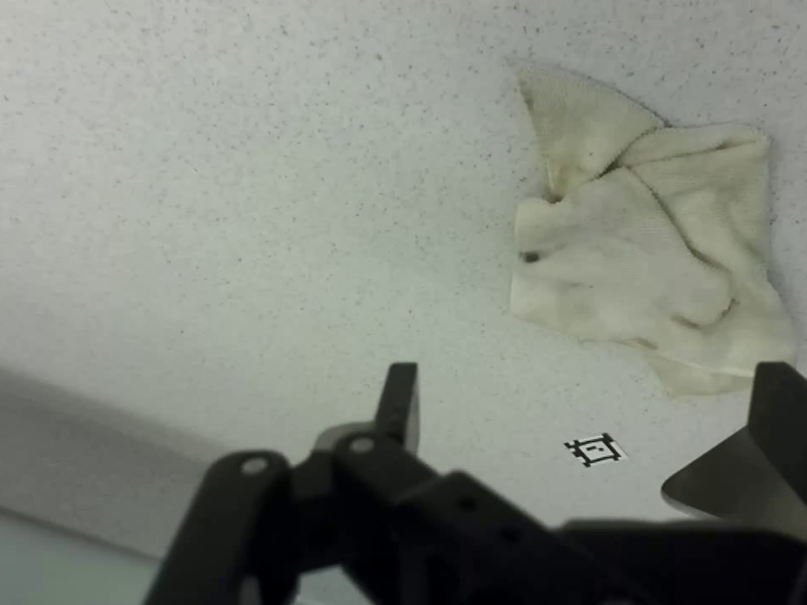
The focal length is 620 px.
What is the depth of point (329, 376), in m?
0.510
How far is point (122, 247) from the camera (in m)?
0.439
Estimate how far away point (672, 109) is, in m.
0.312
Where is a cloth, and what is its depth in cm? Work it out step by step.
Position in the image: (635, 261)
Endpoints: (513, 227), (770, 232)
Span in the image = sqrt((770 - 513)^2 + (232 - 227)^2) = 257 px
True span ≈ 14.7 cm
Distance from the camera = focal length * true span / span in the image = 620 * 14.7 / 257 = 35.5 cm
